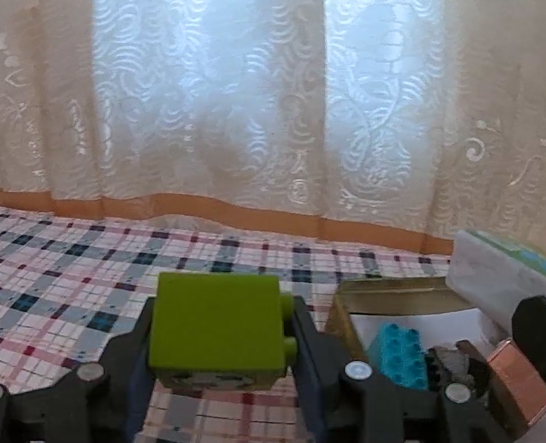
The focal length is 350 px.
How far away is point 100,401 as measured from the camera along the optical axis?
2.55 inches

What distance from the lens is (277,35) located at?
32.0 cm

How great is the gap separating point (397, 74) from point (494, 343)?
0.960 ft

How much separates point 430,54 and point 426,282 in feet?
0.796

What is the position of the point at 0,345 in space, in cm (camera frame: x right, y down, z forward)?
(-20.9, 10.0, 19.3)

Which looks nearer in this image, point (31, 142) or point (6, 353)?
point (6, 353)

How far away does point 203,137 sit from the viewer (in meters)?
0.399

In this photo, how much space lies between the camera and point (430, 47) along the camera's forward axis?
1.047 feet

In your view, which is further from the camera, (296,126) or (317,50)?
(296,126)

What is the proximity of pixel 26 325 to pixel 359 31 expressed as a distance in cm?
43.3

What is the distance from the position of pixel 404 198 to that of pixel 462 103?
0.145 m

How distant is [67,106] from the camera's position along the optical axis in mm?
345

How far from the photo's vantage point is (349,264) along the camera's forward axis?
0.392 meters

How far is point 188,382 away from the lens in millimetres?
92

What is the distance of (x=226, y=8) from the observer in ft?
1.085

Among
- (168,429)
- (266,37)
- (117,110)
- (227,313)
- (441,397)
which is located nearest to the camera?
(441,397)

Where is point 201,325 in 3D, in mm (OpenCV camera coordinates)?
(-19, 29, 91)

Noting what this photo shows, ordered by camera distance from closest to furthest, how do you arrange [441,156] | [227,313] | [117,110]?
[227,313], [117,110], [441,156]

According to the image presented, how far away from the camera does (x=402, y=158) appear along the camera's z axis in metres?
0.383

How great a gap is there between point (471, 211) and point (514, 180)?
3.27 inches

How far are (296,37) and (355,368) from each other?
0.326 meters

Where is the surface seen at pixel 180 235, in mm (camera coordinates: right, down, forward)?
(-113, 17, 408)

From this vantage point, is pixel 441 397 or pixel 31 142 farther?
pixel 31 142
